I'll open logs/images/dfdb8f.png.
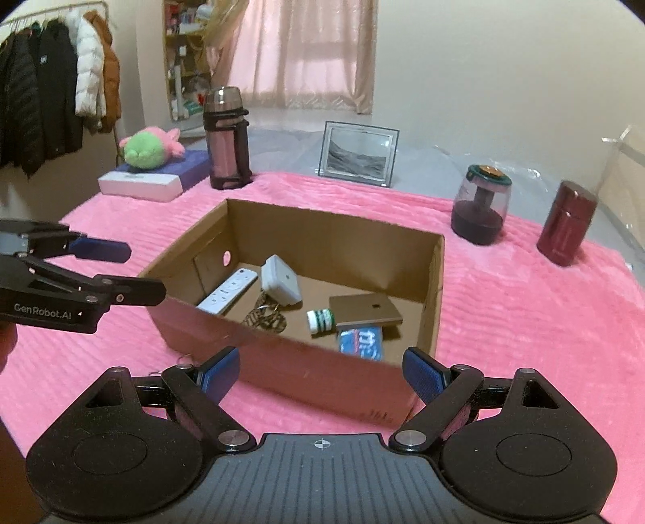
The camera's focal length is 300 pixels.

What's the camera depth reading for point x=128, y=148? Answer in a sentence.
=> Point x=128, y=148 sits about 73.2 cm away.
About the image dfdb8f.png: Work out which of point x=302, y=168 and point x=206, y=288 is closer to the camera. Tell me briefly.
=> Point x=206, y=288, by the look of it.
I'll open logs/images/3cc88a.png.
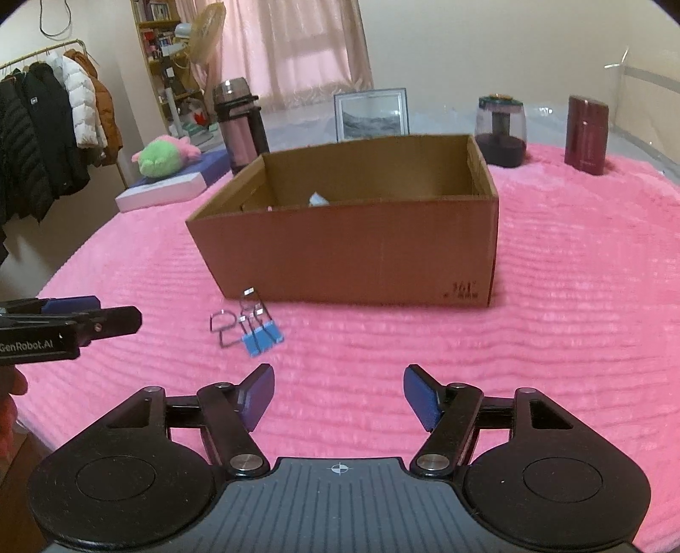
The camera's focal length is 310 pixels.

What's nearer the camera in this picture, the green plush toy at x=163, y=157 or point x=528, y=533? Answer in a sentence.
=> Point x=528, y=533 is the nearer one.
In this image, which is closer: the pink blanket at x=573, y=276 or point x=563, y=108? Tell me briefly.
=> The pink blanket at x=573, y=276, it seems.
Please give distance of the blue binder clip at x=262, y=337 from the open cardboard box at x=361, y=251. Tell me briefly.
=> Just about 14.1 cm.
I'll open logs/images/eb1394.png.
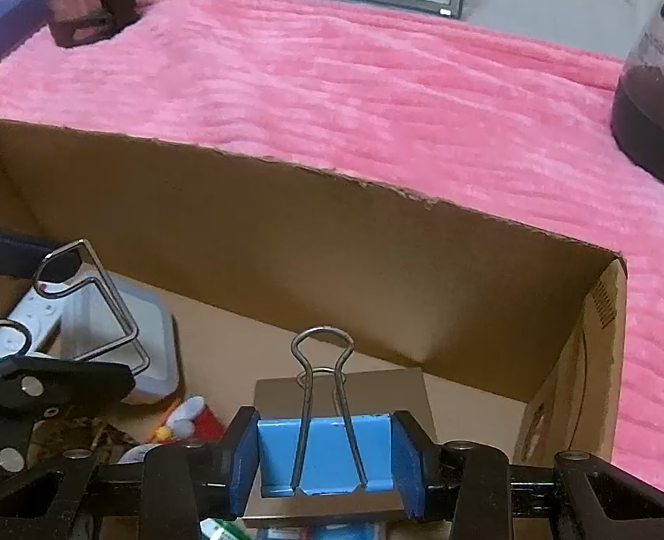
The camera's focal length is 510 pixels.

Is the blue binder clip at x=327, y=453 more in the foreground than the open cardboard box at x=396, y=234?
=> yes
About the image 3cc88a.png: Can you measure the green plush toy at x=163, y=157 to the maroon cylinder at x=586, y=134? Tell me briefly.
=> Roughly 113.3 cm.
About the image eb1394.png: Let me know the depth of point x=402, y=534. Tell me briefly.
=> Estimated at 22.3 cm.
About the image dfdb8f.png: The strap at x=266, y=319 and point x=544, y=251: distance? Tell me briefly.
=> About 64.3 cm, straight-line.
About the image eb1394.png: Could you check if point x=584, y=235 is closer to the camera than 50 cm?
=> yes
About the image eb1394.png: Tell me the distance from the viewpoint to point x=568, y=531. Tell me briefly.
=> Somewhere near 6.9 cm.
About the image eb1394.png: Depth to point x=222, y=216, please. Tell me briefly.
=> Estimated at 23.2 cm.
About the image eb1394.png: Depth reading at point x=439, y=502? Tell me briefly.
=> Approximately 9.2 cm.
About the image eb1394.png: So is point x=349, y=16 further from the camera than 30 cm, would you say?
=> yes
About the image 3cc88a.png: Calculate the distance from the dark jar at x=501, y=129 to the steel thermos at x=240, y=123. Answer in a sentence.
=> I'd say 64.9 cm.
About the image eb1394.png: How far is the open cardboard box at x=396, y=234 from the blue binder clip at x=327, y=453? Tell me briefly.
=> About 9.3 cm apart.
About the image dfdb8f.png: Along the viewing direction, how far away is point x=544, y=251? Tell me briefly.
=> Roughly 57.9 cm.
